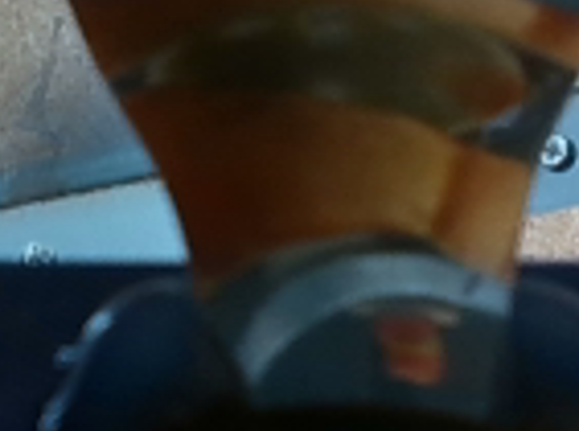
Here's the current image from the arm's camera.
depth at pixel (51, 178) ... 292 millimetres
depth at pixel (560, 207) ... 254 millimetres
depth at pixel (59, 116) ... 287 millimetres
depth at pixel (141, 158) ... 294 millimetres
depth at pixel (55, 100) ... 286 millimetres
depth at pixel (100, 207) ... 273 millimetres
